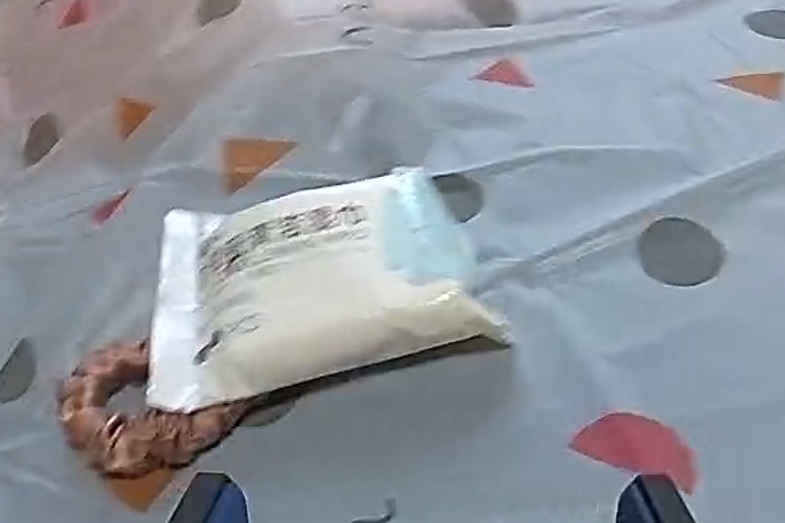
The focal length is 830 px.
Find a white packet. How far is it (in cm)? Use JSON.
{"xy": [316, 286], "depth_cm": 25.8}
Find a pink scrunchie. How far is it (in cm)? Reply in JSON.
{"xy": [134, 407], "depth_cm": 27.1}
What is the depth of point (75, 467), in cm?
25.8
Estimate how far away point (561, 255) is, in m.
0.294
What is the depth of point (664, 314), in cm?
26.8
